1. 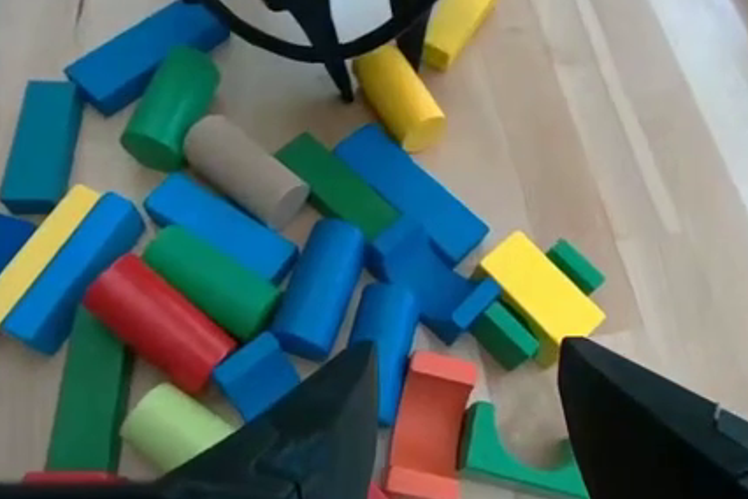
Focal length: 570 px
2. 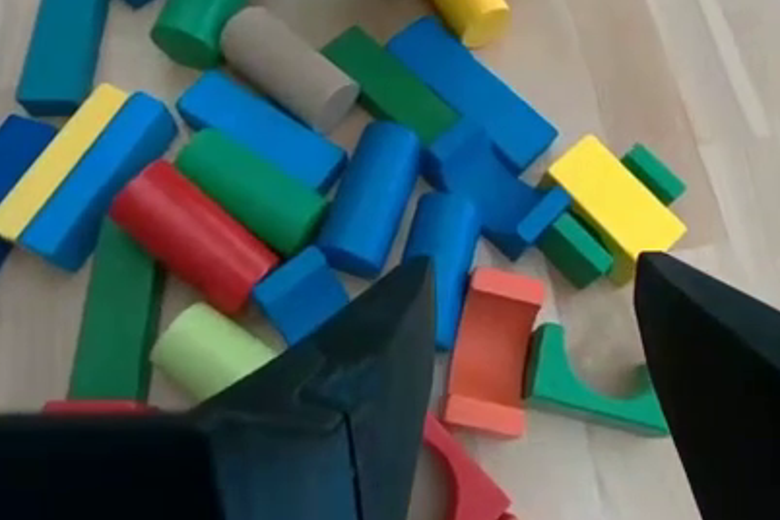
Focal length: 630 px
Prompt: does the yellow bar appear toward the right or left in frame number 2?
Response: Left.

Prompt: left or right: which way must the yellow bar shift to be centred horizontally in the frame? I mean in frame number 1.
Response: Right.

